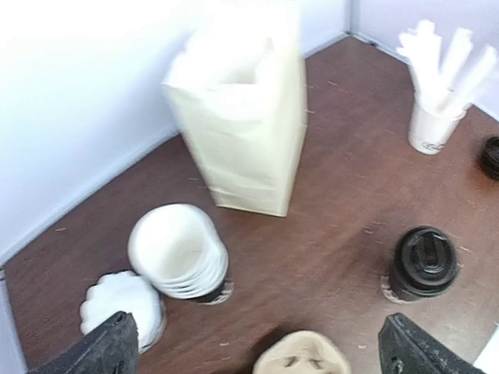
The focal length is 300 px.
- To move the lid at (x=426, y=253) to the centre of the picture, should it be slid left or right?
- Left.
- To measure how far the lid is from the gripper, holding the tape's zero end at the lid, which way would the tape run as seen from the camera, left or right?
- Left.
